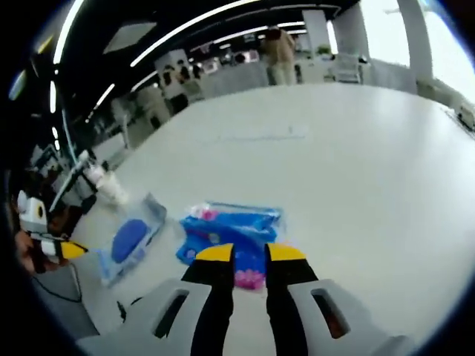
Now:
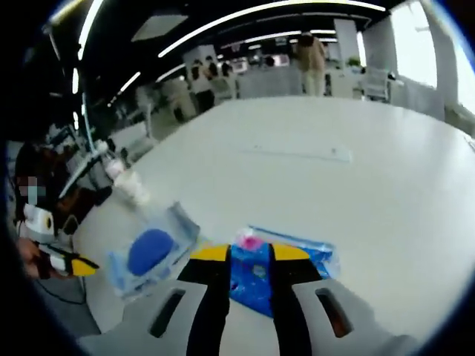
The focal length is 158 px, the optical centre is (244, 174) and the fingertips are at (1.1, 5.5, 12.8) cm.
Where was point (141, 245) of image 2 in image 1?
[121, 236]
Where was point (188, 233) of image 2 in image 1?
[157, 215]
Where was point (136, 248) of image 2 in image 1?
[118, 239]
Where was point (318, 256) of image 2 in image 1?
[268, 221]
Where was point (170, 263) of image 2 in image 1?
[143, 245]
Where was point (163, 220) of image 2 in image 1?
[139, 211]
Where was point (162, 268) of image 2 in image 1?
[138, 250]
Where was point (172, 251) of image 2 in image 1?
[146, 234]
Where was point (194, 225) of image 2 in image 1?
[162, 208]
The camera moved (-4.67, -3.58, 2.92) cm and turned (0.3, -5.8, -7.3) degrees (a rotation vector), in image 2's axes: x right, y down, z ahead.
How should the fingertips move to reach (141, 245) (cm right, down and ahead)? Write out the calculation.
Match in image 1: (121, 236)
Lens distortion: too large to triangulate
Depth by eye ≈ 21.7 cm
Right of the camera ≈ -18.6 cm
Down from the camera ≈ 13.0 cm
From the fingertips = (right, down, depth) - fingertips = (-18.6, 13.0, 21.7) - (1.1, 5.5, 12.8) = (-19.7, 7.5, 8.9) cm
Would the fingertips close on that exact spot? no
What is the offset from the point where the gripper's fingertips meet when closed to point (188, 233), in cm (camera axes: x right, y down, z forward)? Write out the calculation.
Match in image 1: (157, 215)
Lens distortion: large, but it mostly cancels out here
Corrected for the turn = (157, 215) rotated by (-0.3, 5.8, 7.3) degrees = (172, 204)
Disparity in y = 204 - 233 = -29 px
Pixels from centre = 204 - 174 = 30 px
Depth = (focal length × move down - pixels from centre × move ahead) / disparity = (158 × (-3.58) - 30 × 2.92) / (-29) = (-565.64 - 87.6) / (-29) = -653.24 / (-29) = 22.5 cm
Right of the camera ≈ -8.9 cm
Down from the camera ≈ 9.4 cm
From the fingertips = (right, down, depth) - fingertips = (-8.9, 9.4, 22.5) - (1.1, 5.5, 12.8) = (-10.0, 3.9, 9.7) cm
Would the fingertips close on that exact spot? no
